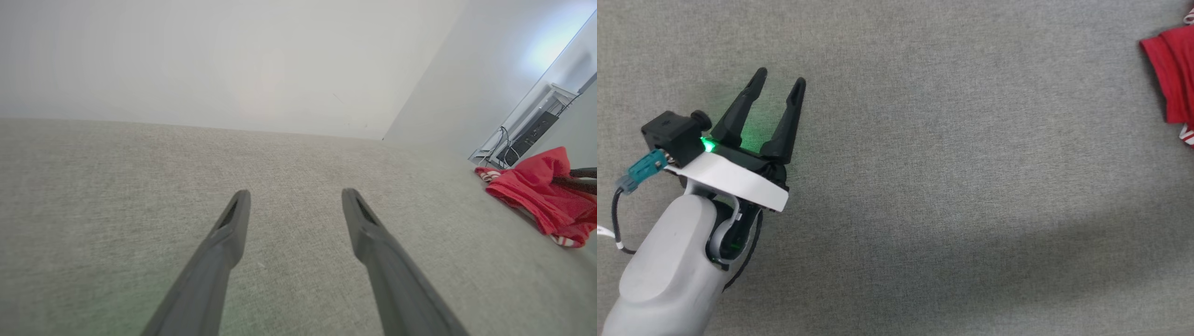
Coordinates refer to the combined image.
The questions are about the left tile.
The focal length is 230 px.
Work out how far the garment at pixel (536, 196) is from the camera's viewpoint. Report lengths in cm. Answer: 35.4cm, roughly.
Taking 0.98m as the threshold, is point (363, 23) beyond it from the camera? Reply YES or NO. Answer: NO.
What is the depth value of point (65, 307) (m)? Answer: It's 0.090m away.
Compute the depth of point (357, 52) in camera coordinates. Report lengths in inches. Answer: Looks like 18.6in.
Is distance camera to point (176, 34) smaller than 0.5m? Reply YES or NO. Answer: YES.
